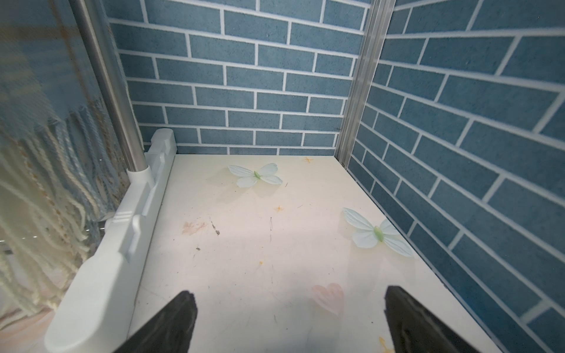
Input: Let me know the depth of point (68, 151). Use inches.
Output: 7.1 inches, roughly.
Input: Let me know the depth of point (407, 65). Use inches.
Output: 15.3 inches, roughly.
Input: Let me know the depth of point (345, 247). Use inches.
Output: 11.4 inches, roughly.
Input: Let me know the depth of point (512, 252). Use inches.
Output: 9.5 inches, roughly.
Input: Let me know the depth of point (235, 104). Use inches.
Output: 17.3 inches, roughly.
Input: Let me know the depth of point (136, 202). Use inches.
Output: 9.5 inches, roughly.
